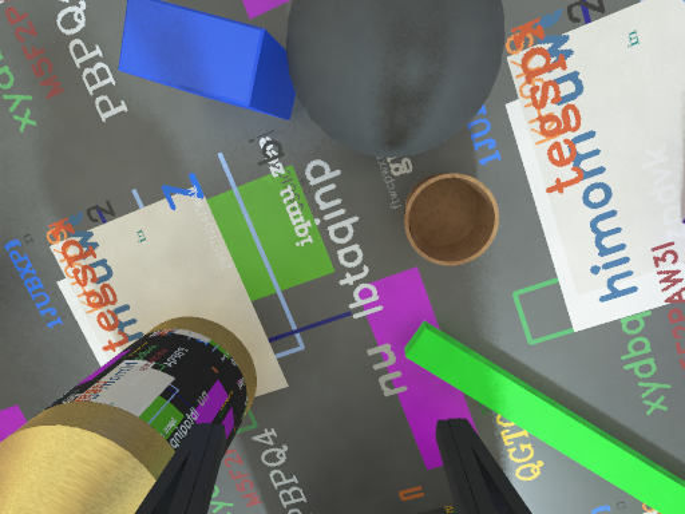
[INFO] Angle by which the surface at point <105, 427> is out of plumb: 0 degrees
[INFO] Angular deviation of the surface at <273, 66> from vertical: 0 degrees
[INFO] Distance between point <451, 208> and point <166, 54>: 0.115m
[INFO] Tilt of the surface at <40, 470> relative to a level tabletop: 55 degrees
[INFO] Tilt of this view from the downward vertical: 14 degrees
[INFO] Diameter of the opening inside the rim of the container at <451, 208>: 0.030m
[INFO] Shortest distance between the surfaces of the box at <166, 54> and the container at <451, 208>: 0.056m
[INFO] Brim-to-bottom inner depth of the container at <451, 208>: 0.025m
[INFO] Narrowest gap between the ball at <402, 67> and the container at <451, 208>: 0.010m
